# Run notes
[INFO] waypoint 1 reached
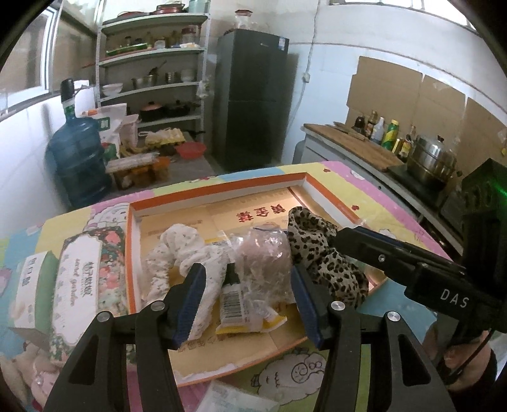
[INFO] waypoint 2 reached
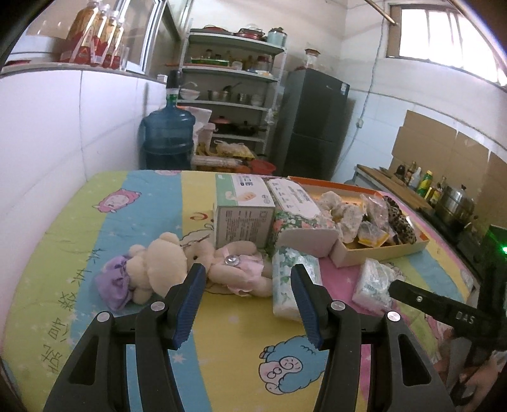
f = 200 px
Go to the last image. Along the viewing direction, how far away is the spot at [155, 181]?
36.2cm

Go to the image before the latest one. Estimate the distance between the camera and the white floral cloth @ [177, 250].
17.6cm

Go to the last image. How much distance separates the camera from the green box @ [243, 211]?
21.4cm

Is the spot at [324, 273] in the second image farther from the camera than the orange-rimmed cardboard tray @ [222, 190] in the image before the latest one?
No

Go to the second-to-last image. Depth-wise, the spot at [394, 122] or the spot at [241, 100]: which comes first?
The spot at [394, 122]

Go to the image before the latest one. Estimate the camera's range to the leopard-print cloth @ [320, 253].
16.0cm

